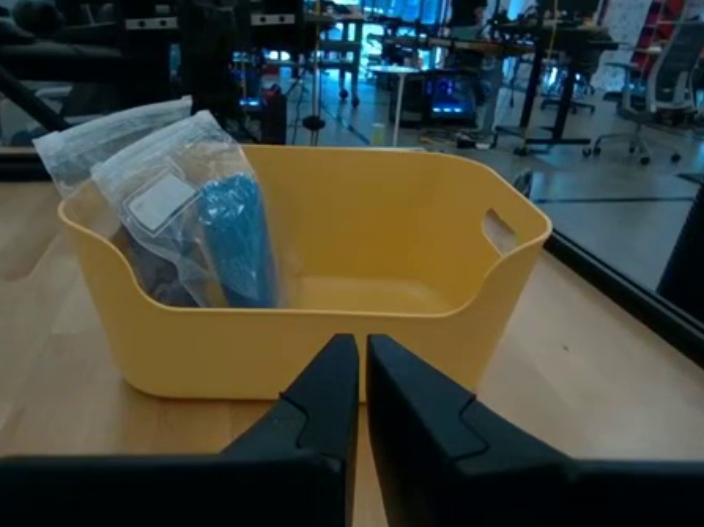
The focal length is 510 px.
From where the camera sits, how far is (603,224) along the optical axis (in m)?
2.94

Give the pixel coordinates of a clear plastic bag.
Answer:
[144, 161]

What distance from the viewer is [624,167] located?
404.0 centimetres

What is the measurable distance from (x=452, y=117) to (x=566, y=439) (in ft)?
15.88

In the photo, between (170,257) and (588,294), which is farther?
(588,294)

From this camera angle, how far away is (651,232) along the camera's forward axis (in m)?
2.87

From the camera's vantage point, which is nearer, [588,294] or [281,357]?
[281,357]

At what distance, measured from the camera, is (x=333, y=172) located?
0.42 m

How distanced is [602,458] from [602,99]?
540.5 cm

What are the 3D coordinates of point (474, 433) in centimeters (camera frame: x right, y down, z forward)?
(1.5, 2.1, 6.5)

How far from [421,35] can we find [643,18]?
6.024ft

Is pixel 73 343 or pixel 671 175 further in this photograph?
pixel 671 175

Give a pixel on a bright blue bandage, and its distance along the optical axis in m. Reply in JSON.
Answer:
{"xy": [232, 239], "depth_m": 0.321}

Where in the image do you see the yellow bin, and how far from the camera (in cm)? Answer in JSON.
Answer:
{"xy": [435, 232], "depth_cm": 43.2}

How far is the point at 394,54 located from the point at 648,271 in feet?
9.98

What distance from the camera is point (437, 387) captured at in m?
0.08

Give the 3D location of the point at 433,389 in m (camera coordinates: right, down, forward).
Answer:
(0.012, 0.019, 0.079)

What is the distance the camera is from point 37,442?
0.27 meters

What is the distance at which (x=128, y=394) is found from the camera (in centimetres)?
30.7

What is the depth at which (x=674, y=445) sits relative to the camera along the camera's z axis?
314 millimetres
